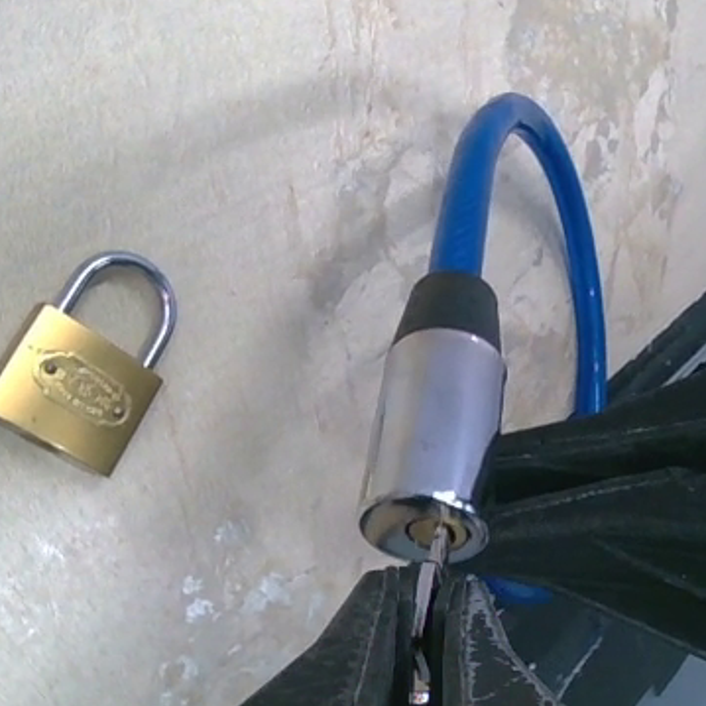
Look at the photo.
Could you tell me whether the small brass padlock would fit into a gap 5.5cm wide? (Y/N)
Y

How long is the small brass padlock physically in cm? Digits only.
5.8

